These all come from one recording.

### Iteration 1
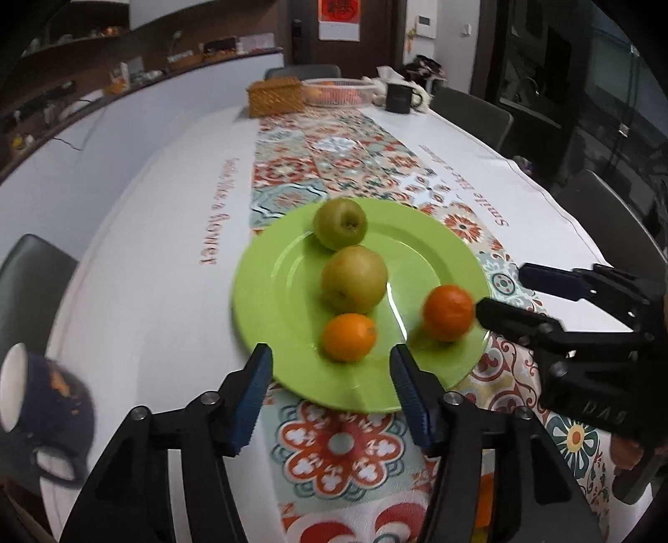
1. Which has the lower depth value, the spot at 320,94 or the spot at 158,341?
spot at 158,341
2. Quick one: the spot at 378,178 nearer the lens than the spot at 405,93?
Yes.

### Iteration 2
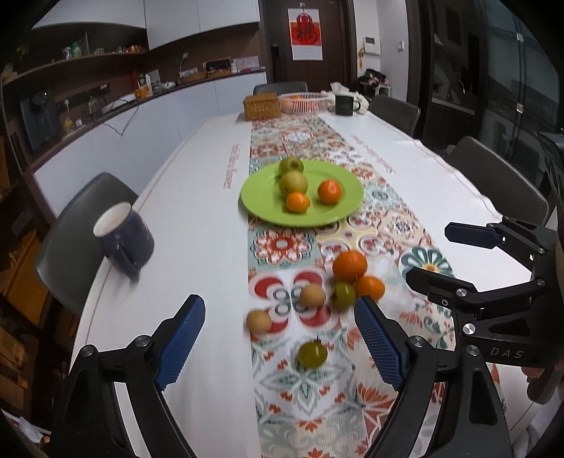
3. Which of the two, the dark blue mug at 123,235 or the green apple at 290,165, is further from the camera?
green apple
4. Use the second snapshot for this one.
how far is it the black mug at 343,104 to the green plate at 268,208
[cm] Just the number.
76.7

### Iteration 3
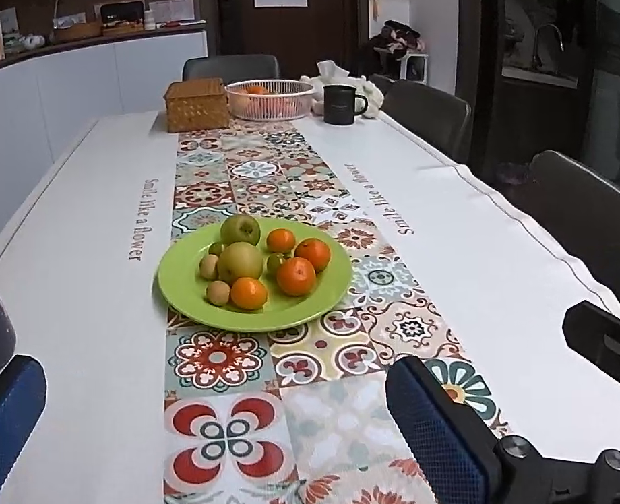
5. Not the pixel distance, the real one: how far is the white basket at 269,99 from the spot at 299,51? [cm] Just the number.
161.4
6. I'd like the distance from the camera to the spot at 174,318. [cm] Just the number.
41.0
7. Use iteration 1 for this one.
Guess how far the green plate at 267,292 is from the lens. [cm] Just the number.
20.1
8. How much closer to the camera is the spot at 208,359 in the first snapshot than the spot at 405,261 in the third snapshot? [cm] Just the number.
34.8
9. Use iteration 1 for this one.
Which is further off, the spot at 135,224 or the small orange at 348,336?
spot at 135,224
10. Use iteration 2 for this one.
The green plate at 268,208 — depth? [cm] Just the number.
35.5
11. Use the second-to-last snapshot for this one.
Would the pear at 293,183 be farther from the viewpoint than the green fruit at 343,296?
Yes.
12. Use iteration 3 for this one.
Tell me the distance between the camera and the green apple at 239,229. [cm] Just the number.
48.7
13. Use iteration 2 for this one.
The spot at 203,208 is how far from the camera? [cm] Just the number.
39.4
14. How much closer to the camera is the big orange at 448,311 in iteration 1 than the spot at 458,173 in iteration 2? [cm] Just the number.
27.8
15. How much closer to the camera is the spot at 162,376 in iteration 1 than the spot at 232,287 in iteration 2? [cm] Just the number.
9.8
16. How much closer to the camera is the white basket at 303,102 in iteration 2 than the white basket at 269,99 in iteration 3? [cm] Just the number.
18.8
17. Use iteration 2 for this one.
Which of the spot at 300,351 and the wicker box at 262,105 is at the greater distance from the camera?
wicker box at 262,105
